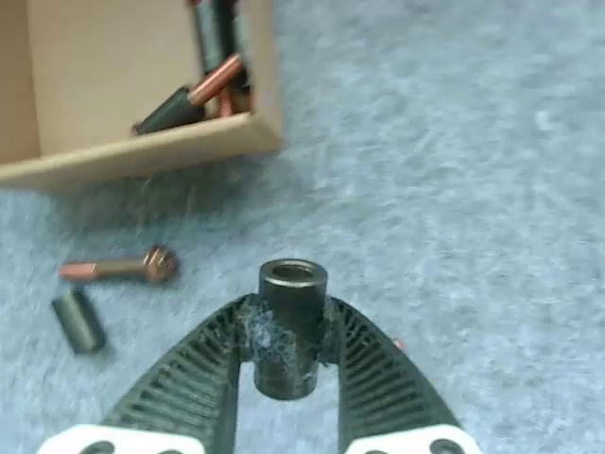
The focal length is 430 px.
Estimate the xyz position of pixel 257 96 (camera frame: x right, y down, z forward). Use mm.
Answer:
(-24, -55, 181)

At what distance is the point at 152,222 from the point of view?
24.0 cm

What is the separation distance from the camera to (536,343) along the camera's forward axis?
19.6 cm

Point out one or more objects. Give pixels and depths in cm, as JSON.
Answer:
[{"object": "black sleeve", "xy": [294, 278], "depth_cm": 10.6}, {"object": "box", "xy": [143, 152], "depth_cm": 19.3}]

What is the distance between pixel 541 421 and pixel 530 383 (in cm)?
1.8

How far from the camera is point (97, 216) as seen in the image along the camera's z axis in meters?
0.248

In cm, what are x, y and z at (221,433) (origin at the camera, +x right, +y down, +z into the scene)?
(-1.8, 3.9, 8.2)

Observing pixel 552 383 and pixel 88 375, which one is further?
pixel 88 375

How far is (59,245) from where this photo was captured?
0.254 m

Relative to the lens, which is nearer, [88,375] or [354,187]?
[354,187]

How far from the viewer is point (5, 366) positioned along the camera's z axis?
10.33 inches

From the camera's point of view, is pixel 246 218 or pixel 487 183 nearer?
pixel 487 183

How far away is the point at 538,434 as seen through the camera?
19.6 centimetres

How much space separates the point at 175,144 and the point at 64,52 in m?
0.125

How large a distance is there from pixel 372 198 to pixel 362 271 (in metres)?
0.037

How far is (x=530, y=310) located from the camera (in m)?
0.197

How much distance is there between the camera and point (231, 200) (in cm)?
23.0

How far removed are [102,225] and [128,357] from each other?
3.04 inches
